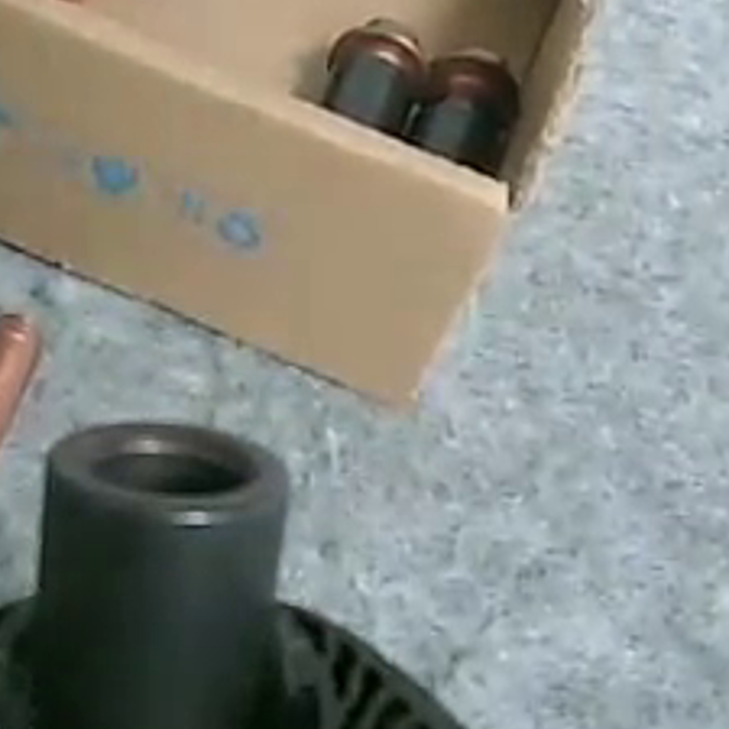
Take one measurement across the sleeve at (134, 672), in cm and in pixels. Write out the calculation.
Physical span ≈ 2.1 cm
Opposite edges: (19, 659), (267, 687)
Span in pixels = √((267 − 19)² + (687 − 659)²) = 250 px
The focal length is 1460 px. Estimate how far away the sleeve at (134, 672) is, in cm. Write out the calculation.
Distance from the camera = focal length × physical span ÷ span in pixels = 1460 × 2.1 ÷ 250 = 12.3 cm
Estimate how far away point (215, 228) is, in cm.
23.9
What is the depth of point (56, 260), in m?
0.258
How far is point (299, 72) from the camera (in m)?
0.307
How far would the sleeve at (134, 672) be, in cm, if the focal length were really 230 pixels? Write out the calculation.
Distance from the camera = focal length × physical span ÷ span in pixels = 230 × 2.1 ÷ 250 = 1.9 cm
